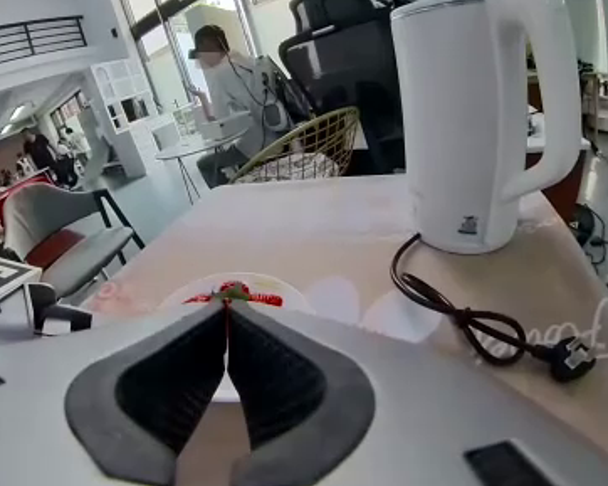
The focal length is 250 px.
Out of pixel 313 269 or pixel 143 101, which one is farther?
pixel 143 101

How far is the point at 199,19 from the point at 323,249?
121.71 inches

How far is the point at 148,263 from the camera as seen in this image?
373mm

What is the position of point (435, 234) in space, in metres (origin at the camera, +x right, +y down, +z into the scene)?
(0.153, -0.005, 0.300)

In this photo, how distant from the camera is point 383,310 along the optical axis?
262 mm

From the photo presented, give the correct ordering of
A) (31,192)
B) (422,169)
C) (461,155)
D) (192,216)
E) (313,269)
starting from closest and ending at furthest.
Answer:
(461,155), (422,169), (313,269), (192,216), (31,192)

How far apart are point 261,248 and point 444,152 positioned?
25.8cm

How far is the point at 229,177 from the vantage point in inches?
62.46

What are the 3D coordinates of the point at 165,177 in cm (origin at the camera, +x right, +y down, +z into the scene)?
(-181.8, -82.2, 293.3)

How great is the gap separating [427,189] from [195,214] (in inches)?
16.15

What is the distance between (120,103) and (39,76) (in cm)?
199.8

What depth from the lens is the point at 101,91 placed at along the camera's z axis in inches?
94.81

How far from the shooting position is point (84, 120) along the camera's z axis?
3.567 meters

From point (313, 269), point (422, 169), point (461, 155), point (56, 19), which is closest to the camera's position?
point (461, 155)

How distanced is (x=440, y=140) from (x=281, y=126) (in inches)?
42.83

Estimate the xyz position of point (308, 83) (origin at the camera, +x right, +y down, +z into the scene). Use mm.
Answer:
(53, -694, 996)

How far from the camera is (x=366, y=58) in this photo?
0.817m

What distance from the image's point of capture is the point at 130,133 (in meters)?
2.779

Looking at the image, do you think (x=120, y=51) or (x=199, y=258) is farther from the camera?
(x=120, y=51)

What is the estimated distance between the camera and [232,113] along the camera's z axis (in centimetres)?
115.1

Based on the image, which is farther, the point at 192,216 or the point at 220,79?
the point at 220,79

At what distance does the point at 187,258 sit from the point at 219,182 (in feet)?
4.191

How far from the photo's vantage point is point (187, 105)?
12.987 ft
